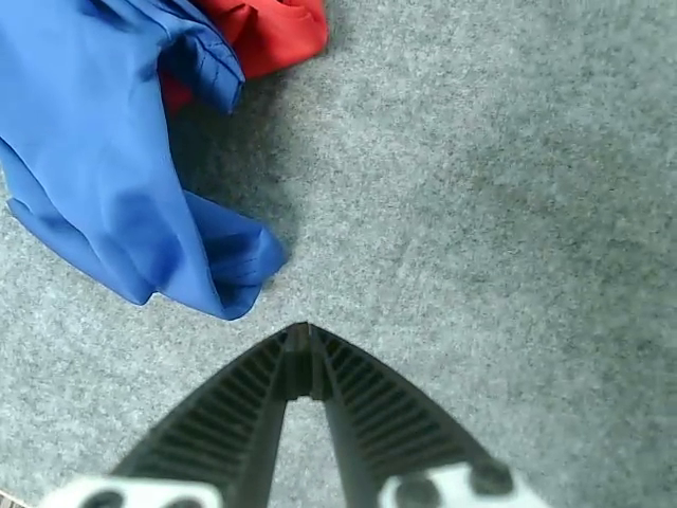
### How far off is pixel 184,430 from whoever took this picture?
A: 5 cm
B: 15 cm
C: 9 cm
D: 26 cm
C

### How far off is pixel 501,277 from whoever took this picture?
A: 48 cm
B: 25 cm
B

### How far off is pixel 669,210 from whoever took this picture?
A: 24 cm
B: 16 cm
A

### How far off is pixel 478,194 from whoever took this picture?
A: 232 cm
B: 53 cm
C: 111 cm
D: 25 cm
D

